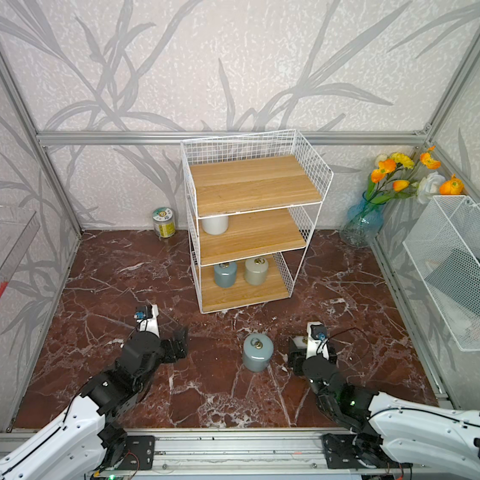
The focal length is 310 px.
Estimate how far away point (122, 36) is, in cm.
78.0
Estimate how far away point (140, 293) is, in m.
1.050
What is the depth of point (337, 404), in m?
0.639
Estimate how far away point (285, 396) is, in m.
0.835
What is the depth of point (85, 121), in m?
0.939
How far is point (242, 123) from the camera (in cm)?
95.5
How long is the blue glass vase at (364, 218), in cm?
21.7
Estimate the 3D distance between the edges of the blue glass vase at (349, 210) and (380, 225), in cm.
11.6
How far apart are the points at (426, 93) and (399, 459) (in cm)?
92.7
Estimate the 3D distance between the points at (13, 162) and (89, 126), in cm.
23.6
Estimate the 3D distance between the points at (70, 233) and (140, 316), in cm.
70.7
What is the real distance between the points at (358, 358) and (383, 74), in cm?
79.0
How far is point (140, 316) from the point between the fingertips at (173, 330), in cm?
14.9
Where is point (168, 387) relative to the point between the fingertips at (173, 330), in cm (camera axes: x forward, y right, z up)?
3.4, -1.8, -16.4
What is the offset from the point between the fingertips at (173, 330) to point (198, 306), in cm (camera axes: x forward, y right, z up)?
18.1, 5.4, 3.2
